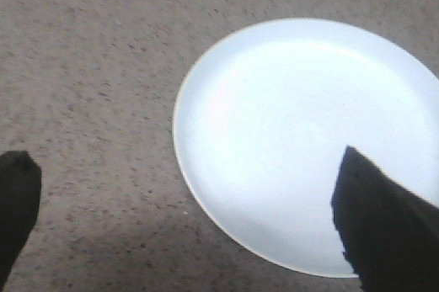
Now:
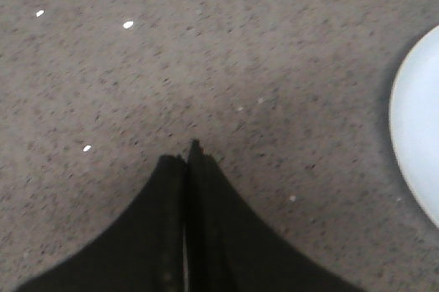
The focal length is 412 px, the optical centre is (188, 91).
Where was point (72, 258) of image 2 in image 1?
on the gripper
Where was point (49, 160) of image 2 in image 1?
[73, 107]
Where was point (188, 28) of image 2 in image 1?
[212, 11]
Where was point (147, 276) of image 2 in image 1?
on the gripper
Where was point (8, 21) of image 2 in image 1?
out of view
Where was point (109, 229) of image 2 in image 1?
on the gripper
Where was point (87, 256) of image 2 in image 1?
on the gripper
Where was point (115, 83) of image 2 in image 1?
[143, 49]
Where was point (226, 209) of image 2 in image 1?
on the gripper
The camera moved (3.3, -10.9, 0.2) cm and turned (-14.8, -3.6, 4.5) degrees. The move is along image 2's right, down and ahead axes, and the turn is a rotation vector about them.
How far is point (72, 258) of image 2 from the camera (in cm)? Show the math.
Same point in image 1: it moves with the camera, so can't triangulate
Estimated depth ≈ 6.8 cm
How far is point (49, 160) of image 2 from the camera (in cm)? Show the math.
Same point in image 1: (73, 107)
Lens distortion: small
With the camera's turn undone = (73, 107) rotated by (14.8, 3.6, -4.5) degrees = (96, 8)
Parallax in y = 8 - 160 = -152 px
Pixels from centre = 8 - 91 = -83 px
Depth = (focal length * move down - pixels from centre * move ahead) / parallax = (412 * (-10.9) - (-83) * 0.2) / (-152) = (-4490.8 - (-16.6)) / (-152) = -4474.2 / (-152) = 29.4 cm
